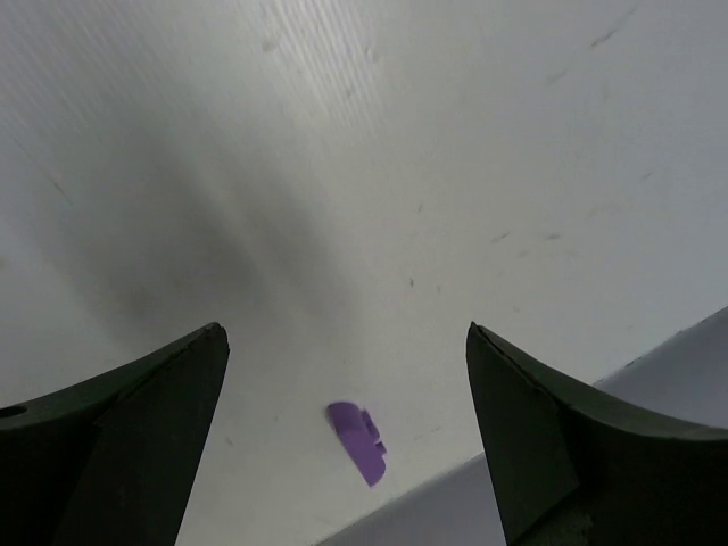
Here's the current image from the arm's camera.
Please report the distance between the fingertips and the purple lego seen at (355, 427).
Close to 20.4 cm.
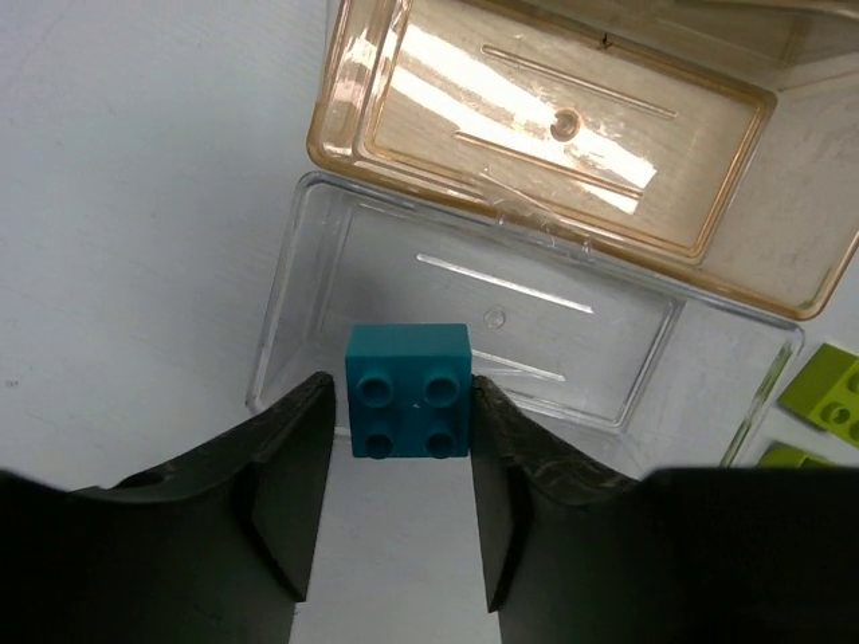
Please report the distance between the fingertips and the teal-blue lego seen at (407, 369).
Close to 1.5 cm.
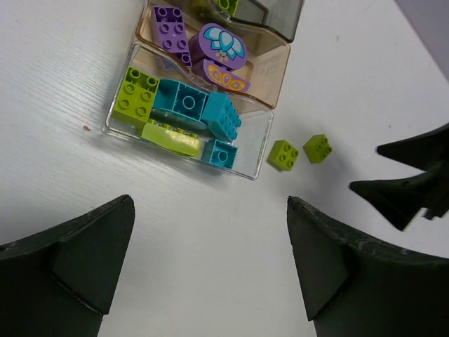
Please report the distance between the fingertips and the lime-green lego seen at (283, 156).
Close to 24.4 cm.
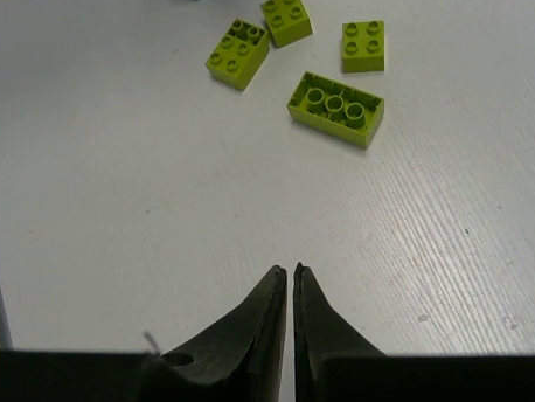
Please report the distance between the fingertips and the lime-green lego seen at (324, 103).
Close to 21.7 cm.
